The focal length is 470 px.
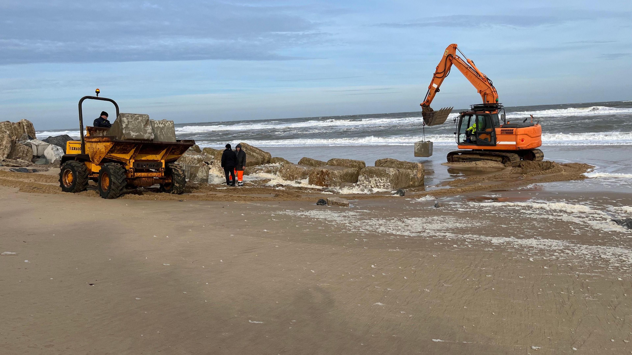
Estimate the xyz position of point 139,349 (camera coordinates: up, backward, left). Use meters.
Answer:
(-1.04, -2.83, 1.07)

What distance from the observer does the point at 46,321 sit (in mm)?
3129

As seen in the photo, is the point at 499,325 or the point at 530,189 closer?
the point at 499,325

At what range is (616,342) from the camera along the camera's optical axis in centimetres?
306

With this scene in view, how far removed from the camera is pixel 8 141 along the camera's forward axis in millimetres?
16328

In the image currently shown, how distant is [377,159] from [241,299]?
661 inches

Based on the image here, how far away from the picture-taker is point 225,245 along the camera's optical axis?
523 cm

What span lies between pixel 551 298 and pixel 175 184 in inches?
293

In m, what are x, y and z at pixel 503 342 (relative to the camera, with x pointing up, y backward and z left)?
(-1.08, -3.04, -1.22)

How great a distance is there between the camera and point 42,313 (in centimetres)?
324

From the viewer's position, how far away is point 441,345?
3.00 meters

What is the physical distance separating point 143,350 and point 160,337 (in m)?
0.19

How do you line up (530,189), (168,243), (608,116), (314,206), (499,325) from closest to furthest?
(499,325) → (168,243) → (314,206) → (530,189) → (608,116)

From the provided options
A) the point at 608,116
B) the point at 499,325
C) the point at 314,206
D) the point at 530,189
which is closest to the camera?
the point at 499,325

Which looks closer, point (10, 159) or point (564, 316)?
point (564, 316)

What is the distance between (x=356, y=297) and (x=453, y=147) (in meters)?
22.3

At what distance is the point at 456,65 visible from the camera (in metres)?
18.2

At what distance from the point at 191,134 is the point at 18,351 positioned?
189 ft

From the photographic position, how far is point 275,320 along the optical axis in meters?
3.32

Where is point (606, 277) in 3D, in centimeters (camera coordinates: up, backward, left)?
(-91, -427, -265)

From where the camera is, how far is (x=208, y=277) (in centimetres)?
417

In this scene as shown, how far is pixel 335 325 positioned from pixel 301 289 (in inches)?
28.1
